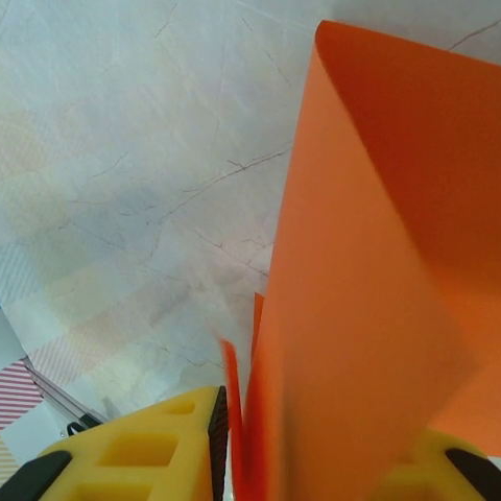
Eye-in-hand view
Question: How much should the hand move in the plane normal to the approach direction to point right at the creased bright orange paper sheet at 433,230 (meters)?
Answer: right by 0.041 m, up by 0.035 m

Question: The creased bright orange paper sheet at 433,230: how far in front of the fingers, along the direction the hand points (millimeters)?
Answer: approx. 20 mm

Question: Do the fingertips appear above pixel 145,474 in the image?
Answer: yes

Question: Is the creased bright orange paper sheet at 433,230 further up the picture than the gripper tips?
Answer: yes

